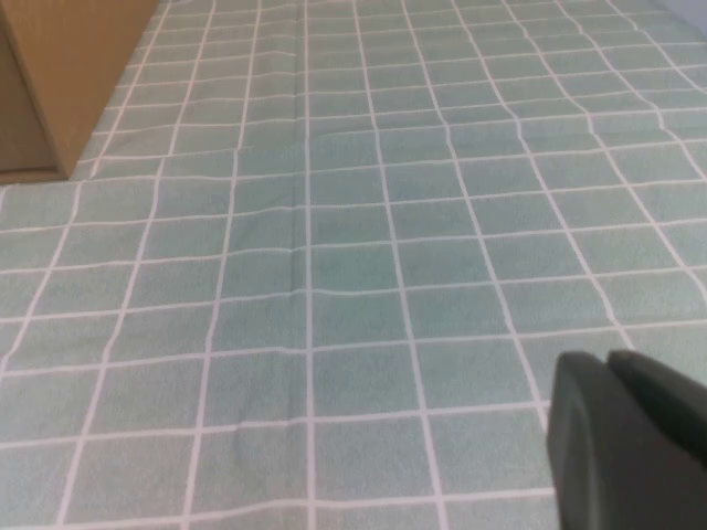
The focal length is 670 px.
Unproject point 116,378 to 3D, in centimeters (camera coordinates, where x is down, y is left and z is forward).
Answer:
(4.8, 10.4, 30.5)

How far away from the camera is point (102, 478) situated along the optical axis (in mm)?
265

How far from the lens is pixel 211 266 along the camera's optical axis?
36.3 cm

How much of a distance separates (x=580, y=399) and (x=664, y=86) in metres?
0.478

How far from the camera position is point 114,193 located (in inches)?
16.72

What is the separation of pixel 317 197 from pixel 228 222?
5.7 cm

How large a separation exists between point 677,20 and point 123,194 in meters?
0.496

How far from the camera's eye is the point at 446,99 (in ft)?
1.637

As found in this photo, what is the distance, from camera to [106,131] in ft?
1.606

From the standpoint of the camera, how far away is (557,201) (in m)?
0.392

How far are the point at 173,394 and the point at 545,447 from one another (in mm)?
158

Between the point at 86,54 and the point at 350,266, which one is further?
the point at 86,54

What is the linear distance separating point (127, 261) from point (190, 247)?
0.113 feet

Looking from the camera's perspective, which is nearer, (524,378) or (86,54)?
(524,378)

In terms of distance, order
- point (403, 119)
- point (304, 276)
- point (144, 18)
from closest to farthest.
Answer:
point (304, 276) → point (403, 119) → point (144, 18)

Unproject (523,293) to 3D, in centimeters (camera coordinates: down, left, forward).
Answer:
(1.0, -8.9, 33.3)

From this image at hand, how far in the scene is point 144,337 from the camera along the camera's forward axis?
0.324m

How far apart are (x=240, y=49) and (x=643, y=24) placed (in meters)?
0.355

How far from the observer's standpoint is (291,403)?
0.288m

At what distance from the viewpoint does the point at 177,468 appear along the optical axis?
0.267m

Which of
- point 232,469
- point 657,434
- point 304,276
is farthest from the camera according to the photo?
point 304,276

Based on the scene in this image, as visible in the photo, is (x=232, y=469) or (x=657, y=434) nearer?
(x=657, y=434)

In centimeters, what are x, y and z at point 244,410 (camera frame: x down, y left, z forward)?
(5.9, 4.3, 28.7)
